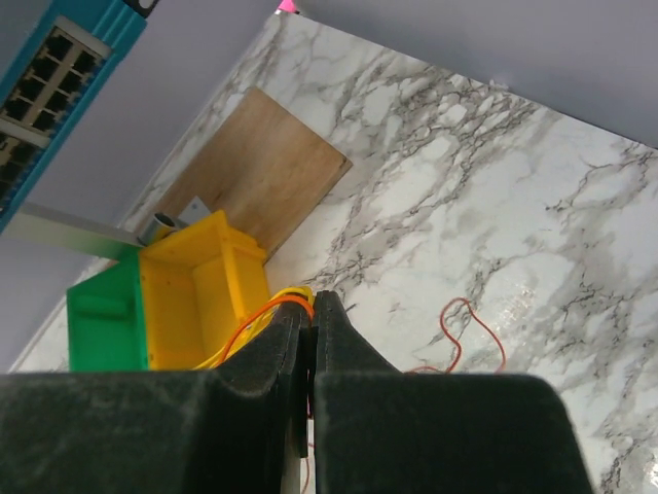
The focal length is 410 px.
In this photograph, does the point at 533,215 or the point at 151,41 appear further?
the point at 151,41

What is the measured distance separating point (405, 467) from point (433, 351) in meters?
0.366

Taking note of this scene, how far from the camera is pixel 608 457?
29.6 centimetres

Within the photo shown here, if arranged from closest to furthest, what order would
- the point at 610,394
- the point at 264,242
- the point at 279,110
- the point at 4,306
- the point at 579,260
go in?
the point at 610,394
the point at 579,260
the point at 264,242
the point at 279,110
the point at 4,306

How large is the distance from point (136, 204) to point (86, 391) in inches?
27.22

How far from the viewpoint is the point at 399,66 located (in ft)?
1.621

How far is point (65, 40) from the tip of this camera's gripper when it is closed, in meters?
0.201

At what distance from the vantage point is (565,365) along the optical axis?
0.325 m

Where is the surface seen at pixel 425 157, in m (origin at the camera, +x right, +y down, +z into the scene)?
(0.102, -0.099, 0.440)

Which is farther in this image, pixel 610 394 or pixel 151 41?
pixel 151 41

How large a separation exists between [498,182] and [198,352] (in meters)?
0.374

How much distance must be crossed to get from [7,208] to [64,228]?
0.566 ft

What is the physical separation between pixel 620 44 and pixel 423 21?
21.6 cm

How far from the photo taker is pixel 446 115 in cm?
44.3

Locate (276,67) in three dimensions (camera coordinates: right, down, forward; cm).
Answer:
(-8.3, -27.0, 59.7)

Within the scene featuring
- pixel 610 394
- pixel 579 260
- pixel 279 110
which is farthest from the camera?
pixel 279 110

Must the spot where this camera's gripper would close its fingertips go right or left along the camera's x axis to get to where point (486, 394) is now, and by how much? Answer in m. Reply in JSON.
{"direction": "right", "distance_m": 0.019}

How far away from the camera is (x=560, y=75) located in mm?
378

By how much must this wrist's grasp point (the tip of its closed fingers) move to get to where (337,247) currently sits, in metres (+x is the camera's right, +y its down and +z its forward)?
(0.013, -0.021, 0.307)

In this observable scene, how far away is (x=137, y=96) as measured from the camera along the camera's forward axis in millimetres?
581

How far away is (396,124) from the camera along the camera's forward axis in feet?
1.544

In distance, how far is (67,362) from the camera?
0.611m

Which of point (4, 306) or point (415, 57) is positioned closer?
point (415, 57)

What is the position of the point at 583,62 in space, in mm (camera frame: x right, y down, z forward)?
(221, -164, 350)

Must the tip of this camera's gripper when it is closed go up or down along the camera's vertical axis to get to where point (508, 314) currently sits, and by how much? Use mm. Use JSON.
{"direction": "down", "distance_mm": 38}

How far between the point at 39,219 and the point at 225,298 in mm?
205

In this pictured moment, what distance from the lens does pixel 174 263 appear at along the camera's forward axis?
48.4 centimetres
